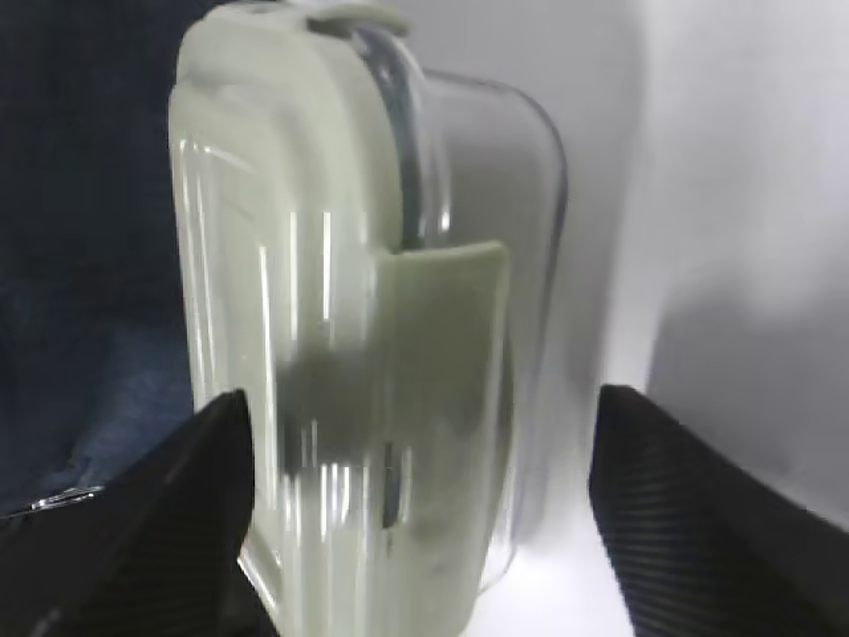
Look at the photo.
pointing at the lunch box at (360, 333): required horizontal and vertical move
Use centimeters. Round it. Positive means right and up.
-1, 3
